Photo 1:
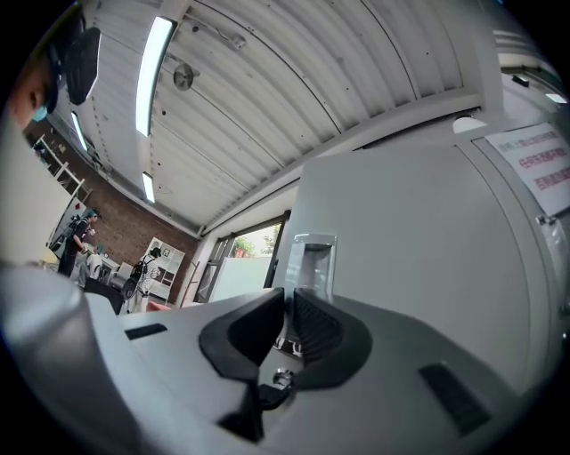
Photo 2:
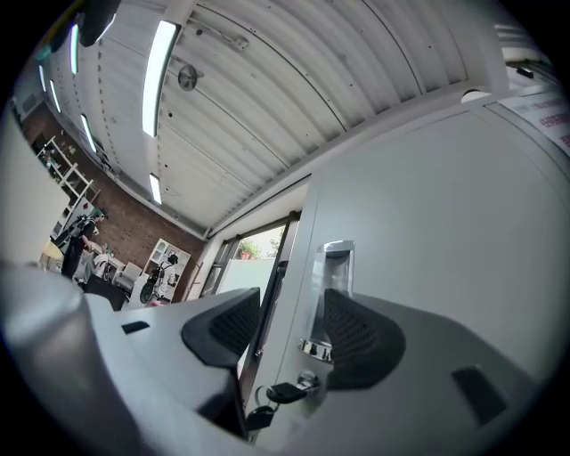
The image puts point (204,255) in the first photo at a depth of 3.29 metres.
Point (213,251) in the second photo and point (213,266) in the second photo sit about 0.42 metres from each other.
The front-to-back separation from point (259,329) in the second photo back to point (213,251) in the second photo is 2.42 metres.
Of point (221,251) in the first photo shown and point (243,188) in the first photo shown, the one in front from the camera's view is point (243,188) in the first photo shown.
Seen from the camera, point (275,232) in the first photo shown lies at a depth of 1.89 metres.
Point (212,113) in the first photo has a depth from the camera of 1.06 metres.
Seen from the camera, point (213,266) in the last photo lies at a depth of 3.29 metres.
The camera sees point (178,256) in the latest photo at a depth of 3.40 metres.
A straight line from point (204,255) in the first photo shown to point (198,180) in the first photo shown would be 2.16 metres long.
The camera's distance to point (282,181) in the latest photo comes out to 1.50 metres.
